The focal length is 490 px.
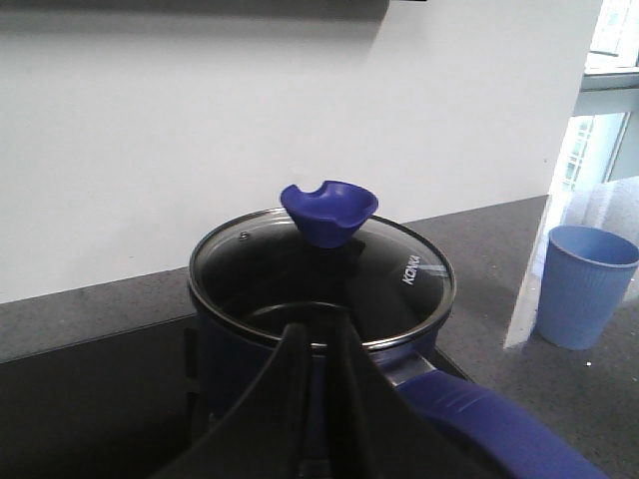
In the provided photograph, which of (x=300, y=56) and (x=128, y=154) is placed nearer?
(x=128, y=154)

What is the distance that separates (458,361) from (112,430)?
287 millimetres

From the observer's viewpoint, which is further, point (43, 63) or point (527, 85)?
point (527, 85)

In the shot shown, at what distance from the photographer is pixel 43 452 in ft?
1.145

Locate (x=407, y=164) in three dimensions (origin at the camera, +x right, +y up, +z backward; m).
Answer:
(0.122, 0.074, -0.681)

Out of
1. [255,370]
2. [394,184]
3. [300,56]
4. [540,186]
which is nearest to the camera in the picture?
[255,370]

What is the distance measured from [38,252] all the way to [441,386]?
0.431m

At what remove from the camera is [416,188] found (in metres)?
0.708

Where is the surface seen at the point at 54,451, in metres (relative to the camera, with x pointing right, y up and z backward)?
(-0.189, -0.167, -0.350)

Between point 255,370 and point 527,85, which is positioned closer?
point 255,370

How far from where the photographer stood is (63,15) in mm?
428

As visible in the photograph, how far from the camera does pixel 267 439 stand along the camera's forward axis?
0.205ft

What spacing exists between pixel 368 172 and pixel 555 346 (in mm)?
307

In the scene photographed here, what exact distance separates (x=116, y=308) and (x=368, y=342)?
0.342 m

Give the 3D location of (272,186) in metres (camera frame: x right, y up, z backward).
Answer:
(-0.059, 0.038, -0.594)

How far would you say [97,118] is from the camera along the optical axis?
1.543 feet

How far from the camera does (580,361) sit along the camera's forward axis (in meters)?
0.441

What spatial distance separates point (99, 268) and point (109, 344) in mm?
111

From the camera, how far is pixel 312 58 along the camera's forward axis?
55.3cm

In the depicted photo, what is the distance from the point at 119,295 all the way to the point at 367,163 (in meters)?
0.341

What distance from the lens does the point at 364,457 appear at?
0.197ft

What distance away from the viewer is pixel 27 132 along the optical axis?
0.446 meters

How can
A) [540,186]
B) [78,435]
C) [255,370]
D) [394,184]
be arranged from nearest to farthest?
[255,370], [78,435], [394,184], [540,186]
